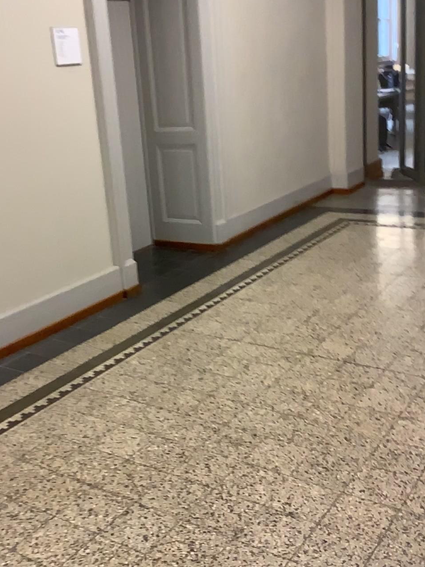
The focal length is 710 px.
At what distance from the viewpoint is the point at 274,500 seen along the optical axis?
99.7 inches

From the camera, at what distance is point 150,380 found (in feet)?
11.5

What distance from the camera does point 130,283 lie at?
4822 millimetres

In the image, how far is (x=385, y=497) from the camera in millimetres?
2517

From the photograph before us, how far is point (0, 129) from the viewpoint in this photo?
376 centimetres

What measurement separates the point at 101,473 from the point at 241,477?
0.53 meters

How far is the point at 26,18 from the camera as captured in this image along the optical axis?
381 centimetres

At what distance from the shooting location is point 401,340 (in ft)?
12.5

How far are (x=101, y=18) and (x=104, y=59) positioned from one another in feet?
0.80

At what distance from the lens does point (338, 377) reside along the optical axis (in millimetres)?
3441

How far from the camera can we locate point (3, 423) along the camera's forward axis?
316 centimetres

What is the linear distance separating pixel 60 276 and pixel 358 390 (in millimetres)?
1940

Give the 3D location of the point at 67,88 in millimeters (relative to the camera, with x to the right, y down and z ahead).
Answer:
(-860, -1151, 4146)

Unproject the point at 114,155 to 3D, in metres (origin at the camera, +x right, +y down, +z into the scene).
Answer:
(-0.64, -0.82, 4.56)

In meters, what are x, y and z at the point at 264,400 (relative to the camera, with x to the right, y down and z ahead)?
(0.23, 0.52, 3.26)

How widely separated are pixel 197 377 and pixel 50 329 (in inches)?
44.5
